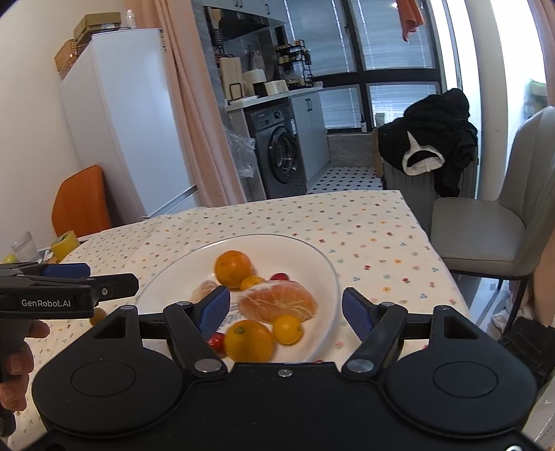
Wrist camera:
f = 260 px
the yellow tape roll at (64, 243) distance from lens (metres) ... 0.449
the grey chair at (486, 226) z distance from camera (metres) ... 0.715
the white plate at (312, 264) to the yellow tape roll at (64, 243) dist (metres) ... 0.589
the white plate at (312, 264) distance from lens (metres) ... 0.245
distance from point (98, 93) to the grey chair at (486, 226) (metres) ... 1.558
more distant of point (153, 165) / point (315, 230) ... point (153, 165)
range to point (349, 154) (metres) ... 2.586
